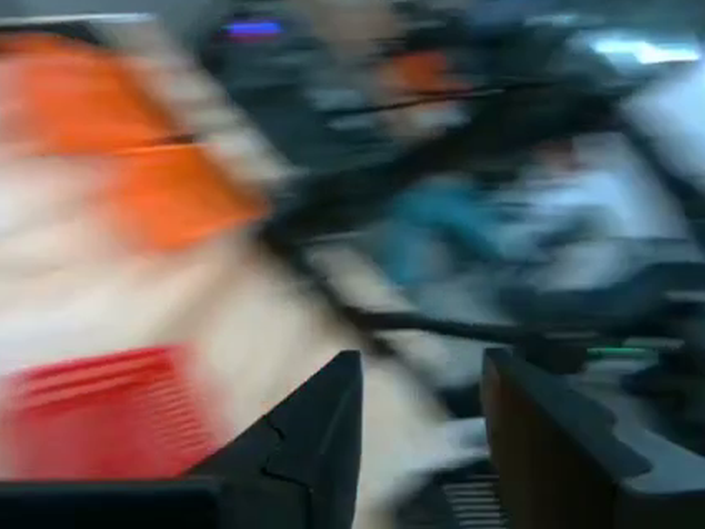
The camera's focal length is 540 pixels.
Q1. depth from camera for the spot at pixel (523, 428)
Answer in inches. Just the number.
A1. 3.2

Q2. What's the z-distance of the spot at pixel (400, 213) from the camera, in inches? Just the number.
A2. 109.0

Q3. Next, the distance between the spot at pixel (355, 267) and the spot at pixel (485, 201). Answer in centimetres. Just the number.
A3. 184.6

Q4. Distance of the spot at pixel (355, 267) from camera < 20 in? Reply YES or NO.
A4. NO

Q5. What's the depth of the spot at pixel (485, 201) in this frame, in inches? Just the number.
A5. 104.3

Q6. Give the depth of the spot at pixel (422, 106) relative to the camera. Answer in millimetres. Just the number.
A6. 2052

